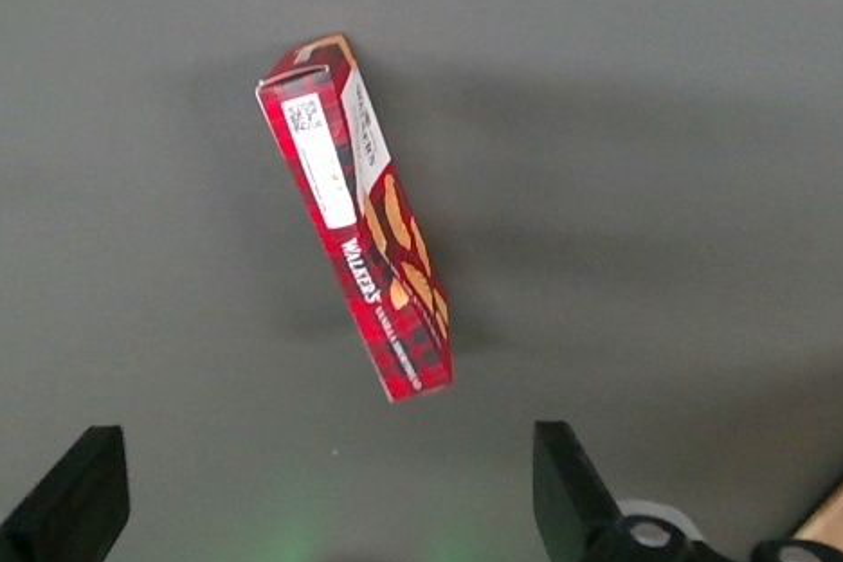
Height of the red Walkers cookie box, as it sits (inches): 4.1
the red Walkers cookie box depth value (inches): 14.6
